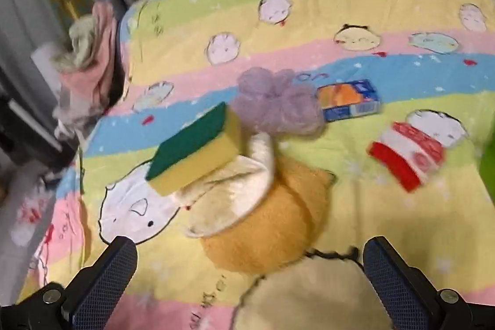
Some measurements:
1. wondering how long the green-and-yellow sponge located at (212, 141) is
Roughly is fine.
10 centimeters
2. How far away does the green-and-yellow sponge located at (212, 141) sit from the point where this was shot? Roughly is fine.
22 centimeters
